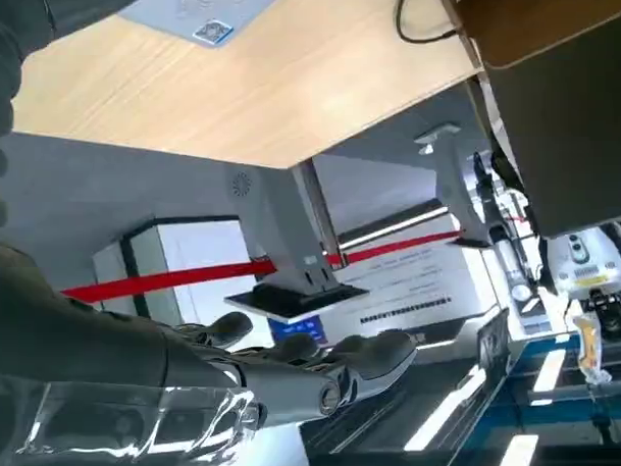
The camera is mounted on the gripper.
Along the viewing direction, how far away is pixel 295,291? [centimeters]
=> Roughly 161.1 cm
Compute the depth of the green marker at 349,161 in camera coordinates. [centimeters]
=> No green marker in view
From where this photo was taken, how far away is the small blue label at 213,32? [centimeters]
=> Roughly 33.7 cm
What's the camera's distance to pixel 280,307? [centimeters]
=> Roughly 151.4 cm
